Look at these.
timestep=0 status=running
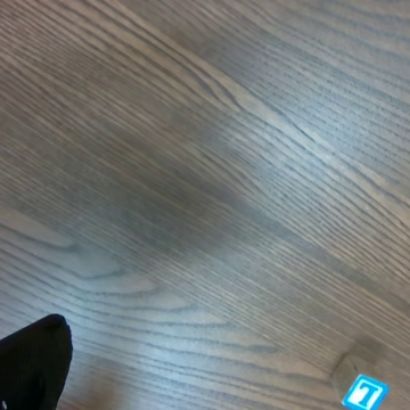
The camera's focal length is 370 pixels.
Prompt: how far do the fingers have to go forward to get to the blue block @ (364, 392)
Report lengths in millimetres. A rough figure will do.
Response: 129mm

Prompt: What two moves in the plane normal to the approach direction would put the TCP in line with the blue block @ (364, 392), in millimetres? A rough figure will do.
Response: Right 85mm / down 192mm

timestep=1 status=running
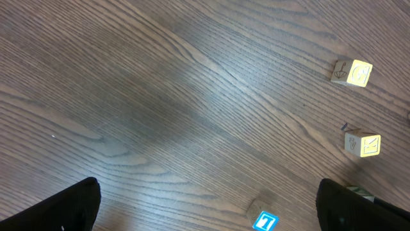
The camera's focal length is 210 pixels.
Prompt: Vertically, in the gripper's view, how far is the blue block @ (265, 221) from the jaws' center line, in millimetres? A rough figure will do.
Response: Down 192mm

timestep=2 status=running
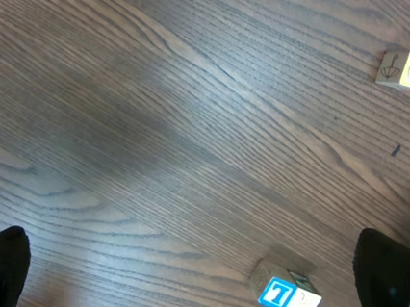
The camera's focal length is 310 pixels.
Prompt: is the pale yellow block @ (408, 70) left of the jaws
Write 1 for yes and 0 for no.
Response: 0

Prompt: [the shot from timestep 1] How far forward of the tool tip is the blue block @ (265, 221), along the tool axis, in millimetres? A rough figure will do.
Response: 129mm

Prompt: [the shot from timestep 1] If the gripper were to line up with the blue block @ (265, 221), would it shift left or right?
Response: Right

